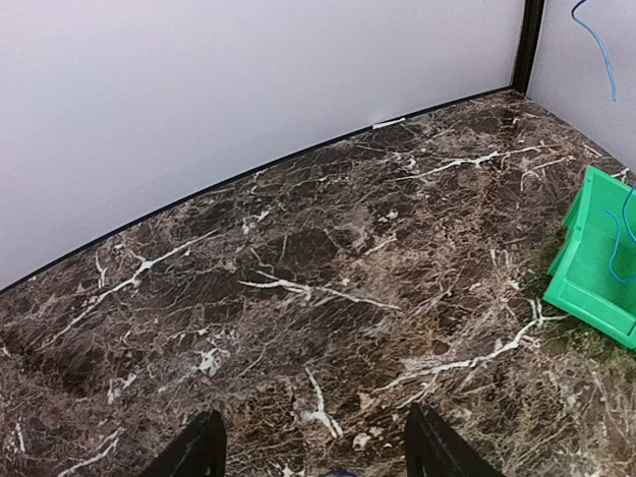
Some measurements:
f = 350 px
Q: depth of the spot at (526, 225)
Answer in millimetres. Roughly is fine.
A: Somewhere near 382 mm.
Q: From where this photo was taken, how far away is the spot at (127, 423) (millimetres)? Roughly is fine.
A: About 271 mm.
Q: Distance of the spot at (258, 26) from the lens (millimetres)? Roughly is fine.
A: 380 mm from the camera.
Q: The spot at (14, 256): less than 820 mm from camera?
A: yes
